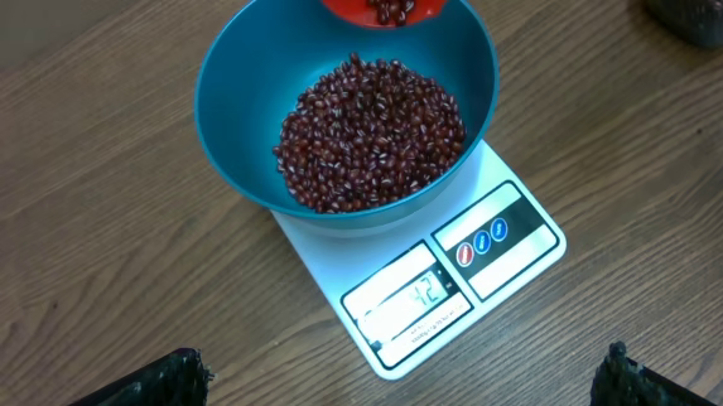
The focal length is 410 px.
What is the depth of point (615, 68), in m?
0.330
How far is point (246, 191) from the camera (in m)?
0.204
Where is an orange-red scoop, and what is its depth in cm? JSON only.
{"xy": [360, 18], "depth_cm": 22.2}
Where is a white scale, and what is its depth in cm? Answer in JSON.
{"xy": [413, 278], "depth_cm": 26.6}
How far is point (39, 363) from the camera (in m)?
0.287
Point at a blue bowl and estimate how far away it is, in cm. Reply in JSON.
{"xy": [284, 42], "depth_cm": 27.2}
